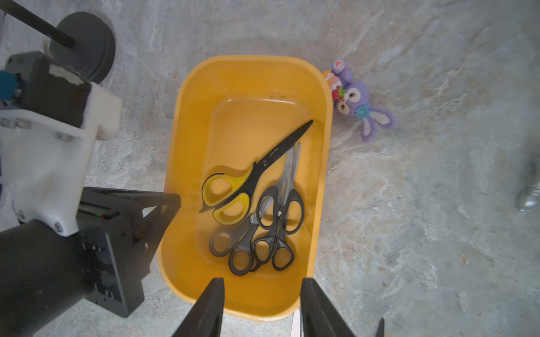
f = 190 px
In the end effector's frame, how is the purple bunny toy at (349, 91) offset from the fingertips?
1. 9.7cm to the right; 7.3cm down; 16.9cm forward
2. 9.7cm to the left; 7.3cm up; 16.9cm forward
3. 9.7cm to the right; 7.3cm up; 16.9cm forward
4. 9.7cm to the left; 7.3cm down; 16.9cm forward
3
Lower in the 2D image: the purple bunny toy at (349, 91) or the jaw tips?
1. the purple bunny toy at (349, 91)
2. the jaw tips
2
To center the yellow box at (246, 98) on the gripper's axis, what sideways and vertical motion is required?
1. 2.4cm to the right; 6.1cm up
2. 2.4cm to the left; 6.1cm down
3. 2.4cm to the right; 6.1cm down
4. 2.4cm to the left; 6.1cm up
4
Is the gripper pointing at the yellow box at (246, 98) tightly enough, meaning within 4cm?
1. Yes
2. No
2
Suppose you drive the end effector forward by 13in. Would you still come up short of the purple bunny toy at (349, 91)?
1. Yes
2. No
2
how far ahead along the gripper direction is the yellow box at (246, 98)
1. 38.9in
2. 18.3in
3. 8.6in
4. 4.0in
3
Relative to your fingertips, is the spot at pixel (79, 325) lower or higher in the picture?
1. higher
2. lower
2
